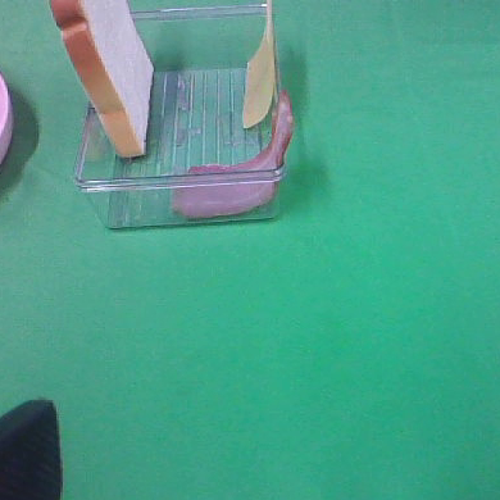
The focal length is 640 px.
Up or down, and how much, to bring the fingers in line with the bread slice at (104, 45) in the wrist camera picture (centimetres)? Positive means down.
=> -6.8
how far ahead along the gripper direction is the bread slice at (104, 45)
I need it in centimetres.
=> 34.5
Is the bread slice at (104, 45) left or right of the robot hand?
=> left
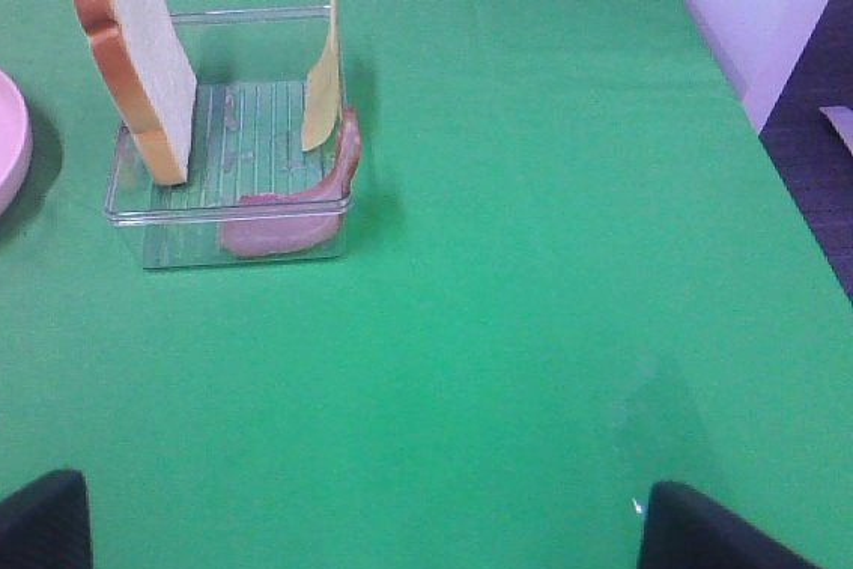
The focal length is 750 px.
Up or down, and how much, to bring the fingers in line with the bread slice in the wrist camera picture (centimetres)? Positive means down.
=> -7.2
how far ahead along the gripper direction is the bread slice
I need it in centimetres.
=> 34.3
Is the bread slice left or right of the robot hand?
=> left
